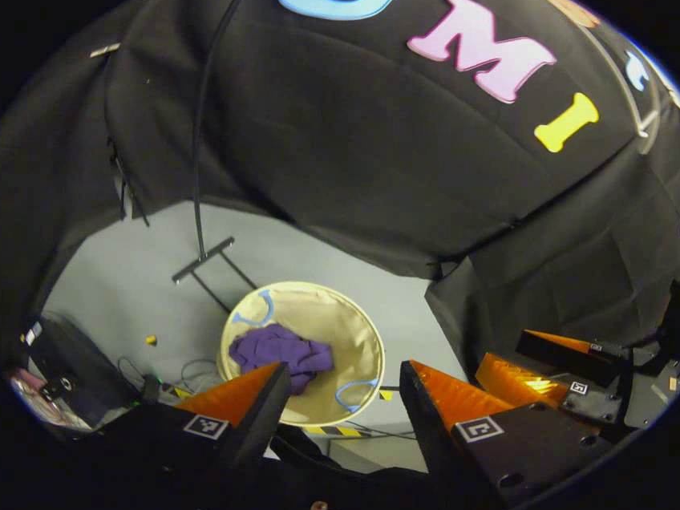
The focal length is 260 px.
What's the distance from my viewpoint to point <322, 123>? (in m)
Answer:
0.629 metres.
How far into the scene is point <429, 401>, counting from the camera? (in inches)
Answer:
3.8 inches.
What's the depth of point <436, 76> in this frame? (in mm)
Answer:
454 millimetres.
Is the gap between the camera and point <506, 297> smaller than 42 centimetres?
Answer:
No.
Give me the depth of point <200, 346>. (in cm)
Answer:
71.3 centimetres.
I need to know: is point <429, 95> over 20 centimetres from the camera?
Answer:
Yes.
